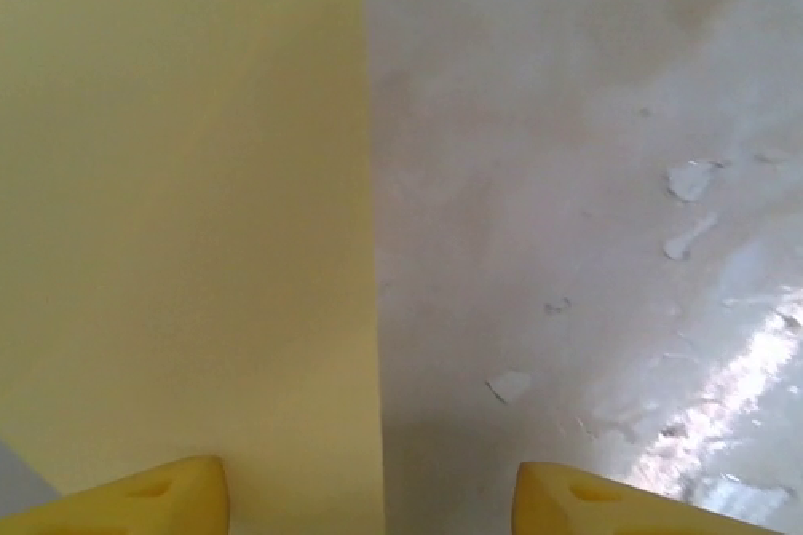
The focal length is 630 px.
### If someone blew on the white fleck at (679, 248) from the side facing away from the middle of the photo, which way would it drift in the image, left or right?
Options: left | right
left

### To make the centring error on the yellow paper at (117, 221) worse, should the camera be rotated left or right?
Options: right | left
right

